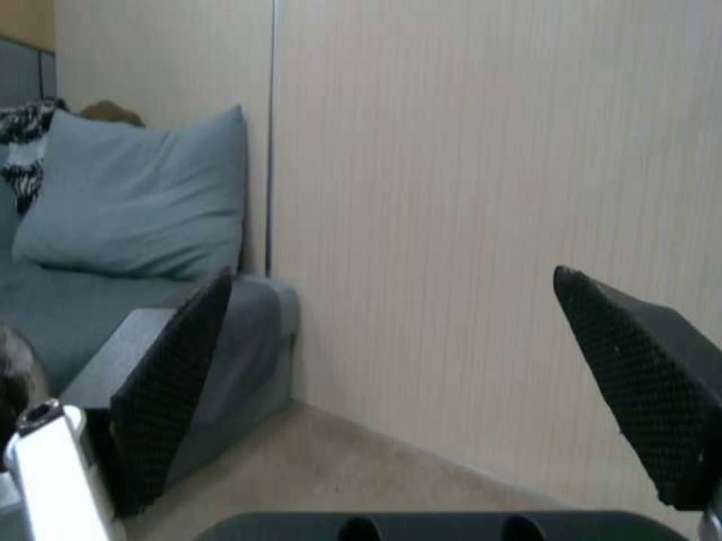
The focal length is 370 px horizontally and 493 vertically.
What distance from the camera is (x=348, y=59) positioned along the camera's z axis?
0.91 meters

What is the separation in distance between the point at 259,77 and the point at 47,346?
2.397 feet

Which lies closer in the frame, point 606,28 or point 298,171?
point 606,28

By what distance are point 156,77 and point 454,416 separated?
1.26 meters

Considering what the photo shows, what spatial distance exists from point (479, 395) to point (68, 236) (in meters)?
1.10

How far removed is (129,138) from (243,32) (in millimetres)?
408

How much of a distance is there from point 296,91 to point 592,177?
0.73 m

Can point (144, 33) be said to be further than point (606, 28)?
Yes

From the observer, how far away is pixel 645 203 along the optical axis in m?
0.66

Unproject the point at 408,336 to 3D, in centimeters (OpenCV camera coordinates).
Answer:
(12.0, 12.4, 92.2)

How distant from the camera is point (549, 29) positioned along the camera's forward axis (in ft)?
2.27

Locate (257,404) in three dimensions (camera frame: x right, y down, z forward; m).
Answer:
(-0.277, 0.268, 0.979)

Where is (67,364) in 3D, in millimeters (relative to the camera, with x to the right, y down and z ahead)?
(-442, 104, 547)

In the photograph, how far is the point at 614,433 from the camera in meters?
0.73

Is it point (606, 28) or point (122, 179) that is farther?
point (122, 179)

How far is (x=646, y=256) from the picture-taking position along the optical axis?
0.67m

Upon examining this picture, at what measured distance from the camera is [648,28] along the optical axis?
24.45 inches

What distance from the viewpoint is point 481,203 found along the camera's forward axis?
0.80 meters

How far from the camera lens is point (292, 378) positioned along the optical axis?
1125 millimetres

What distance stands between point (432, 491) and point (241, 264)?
74.6cm

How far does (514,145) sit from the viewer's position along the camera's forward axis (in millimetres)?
750
